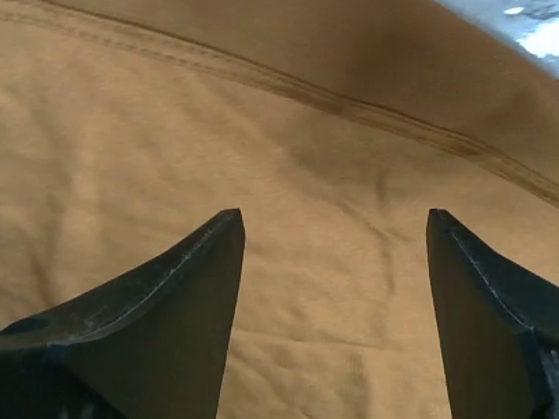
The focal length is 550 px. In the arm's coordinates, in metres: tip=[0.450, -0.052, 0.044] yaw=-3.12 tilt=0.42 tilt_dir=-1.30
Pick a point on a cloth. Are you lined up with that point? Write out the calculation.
Cloth: at (147, 54)
Spot straight below the gripper: (345, 172)
Offset right in the picture ≈ -0.058 m
Offset up in the picture ≈ 0.038 m
Picture right, in the arm's axes = (cos(yaw), sin(yaw)) = (cos(-3.12), sin(-3.12)) = (-1.000, -0.022)
Picture up, in the arm's axes = (-sin(yaw), cos(yaw)) = (0.022, -1.000)
Move = offset right × picture right + offset up × picture up = -0.058 × (-1.000, -0.022) + 0.038 × (0.022, -1.000) = (0.059, -0.037) m
Goal = tip + move = (0.450, -0.052) + (0.059, -0.037) = (0.509, -0.089) m
Distance to move = √(0.059² + (-0.037)²) = 0.070 m
Lined up (within 0.02 m)? 0.070 ≥ 0.02, so no
